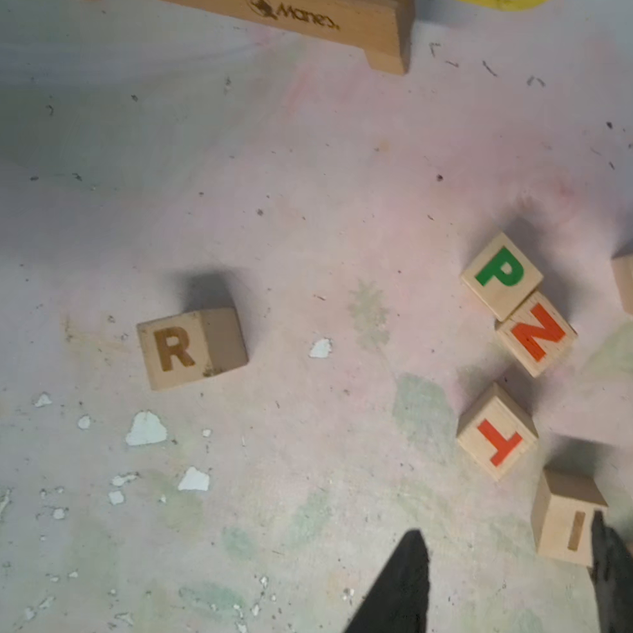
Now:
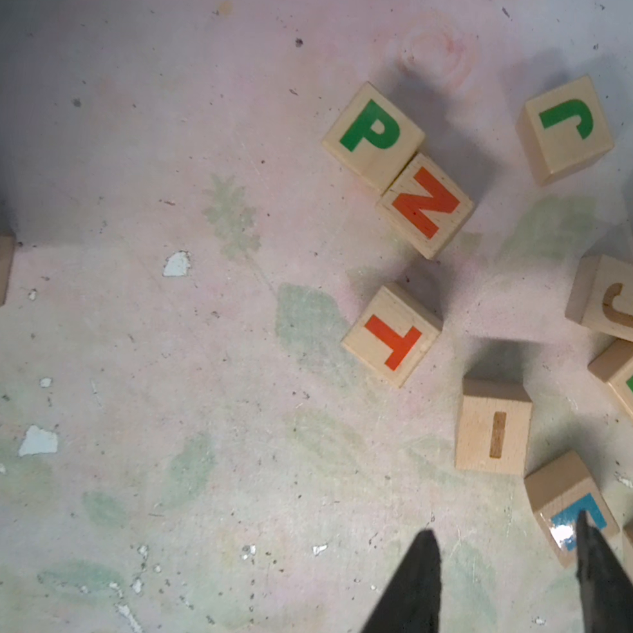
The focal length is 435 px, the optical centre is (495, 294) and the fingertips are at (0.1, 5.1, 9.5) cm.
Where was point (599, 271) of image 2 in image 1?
out of view
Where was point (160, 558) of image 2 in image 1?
[276, 589]
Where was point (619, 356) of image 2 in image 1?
out of view
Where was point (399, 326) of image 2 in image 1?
[505, 431]
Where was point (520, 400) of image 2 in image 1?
[597, 502]
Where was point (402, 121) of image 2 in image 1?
[526, 265]
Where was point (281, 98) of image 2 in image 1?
[419, 222]
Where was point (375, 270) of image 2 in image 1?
[479, 369]
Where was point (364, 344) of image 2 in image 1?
[475, 443]
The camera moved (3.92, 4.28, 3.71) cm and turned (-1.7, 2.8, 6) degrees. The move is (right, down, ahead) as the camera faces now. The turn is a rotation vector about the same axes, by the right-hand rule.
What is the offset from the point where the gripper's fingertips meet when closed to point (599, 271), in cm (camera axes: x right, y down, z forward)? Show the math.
In image 1: out of view, so can't triangulate
Depth ≈ 18.0 cm
Right of the camera = (x - centre x) * depth / focal length = (599 - 495) * 18.0 / 435 = 4.3 cm
Down from the camera = (y - centre y) * depth / focal length = (271 - 294) * 18.0 / 435 = -1.0 cm
Offset = (right, down, depth) - fingertips = (4.3, -1.0, 18.0) - (0.1, 5.1, 9.5) = (4.2, -6.1, 8.5) cm
If I closed now, would that point be between the fingertips? no
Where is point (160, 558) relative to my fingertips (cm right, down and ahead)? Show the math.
In image 1: (276, 589)
Lens distortion: small
Corrected for the turn = (276, 589) rotated by (1.7, -2.8, -6) degrees = (285, 600)
Shift in x = 285 - 160 = 125 px
Pixels from centre = 285 - 495 = -210 px
Depth = (focal length * move right - pixels from centre * move ahead) / shift = (435 * 3.92 - (-210) * 3.71) / 125 = (1705.2 - (-779.1)) / 125 = 2484.3 / 125 = 19.9 cm
Right of the camera ≈ -15.4 cm
Down from the camera ≈ 11.3 cm
Offset = (right, down, depth) - fingertips = (-15.4, 11.3, 19.9) - (0.1, 5.1, 9.5) = (-15.5, 6.2, 10.4) cm
If I closed now, would that point be between the fingertips? no
